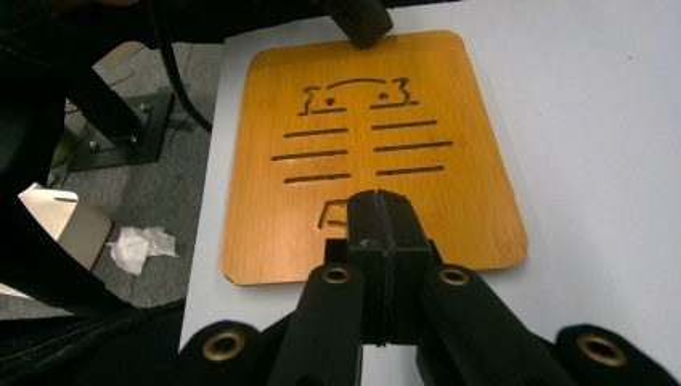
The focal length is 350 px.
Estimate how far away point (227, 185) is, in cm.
20.1
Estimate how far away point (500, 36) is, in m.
0.239
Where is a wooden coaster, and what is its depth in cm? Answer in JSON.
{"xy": [365, 119], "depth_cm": 19.8}
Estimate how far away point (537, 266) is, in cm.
16.0
